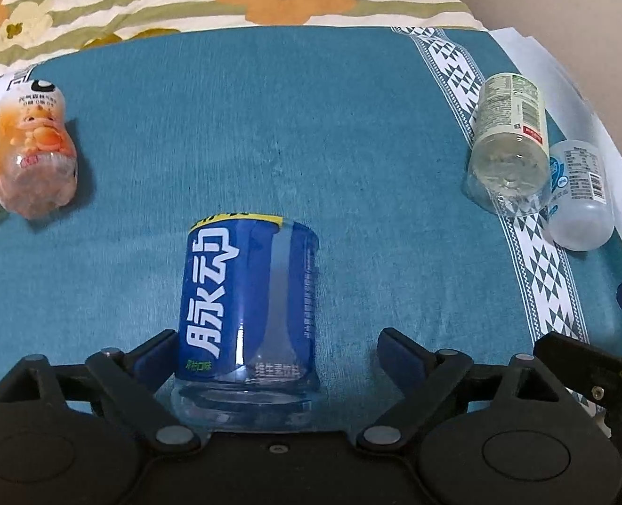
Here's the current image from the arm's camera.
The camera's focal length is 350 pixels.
> The spot at 376,228 — depth?
21.8cm.
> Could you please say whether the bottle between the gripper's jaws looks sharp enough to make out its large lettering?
Yes, sharp enough
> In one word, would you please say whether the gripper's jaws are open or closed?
Open
> Please report the distance between the lens and the spot at 202,300.
12.6cm.
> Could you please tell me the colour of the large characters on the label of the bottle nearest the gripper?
The large characters are white.
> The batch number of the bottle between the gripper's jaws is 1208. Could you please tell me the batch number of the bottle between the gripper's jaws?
1208
